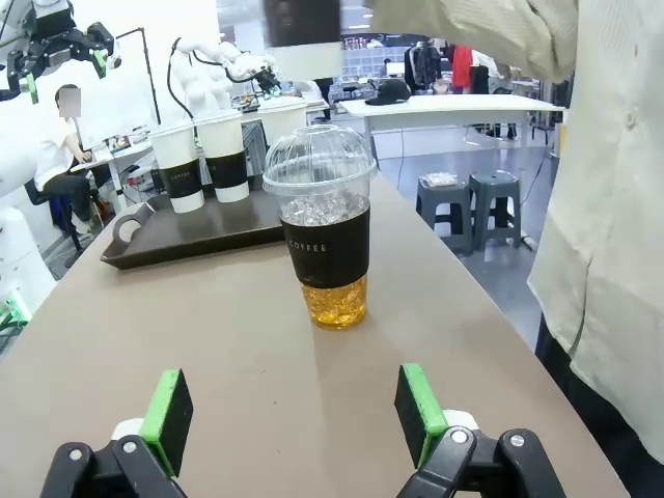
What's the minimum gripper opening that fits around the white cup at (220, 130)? Approx. 7.1 centimetres.
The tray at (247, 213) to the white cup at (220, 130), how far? Approx. 15.7 centimetres.
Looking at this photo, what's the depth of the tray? Approx. 63.6 centimetres.
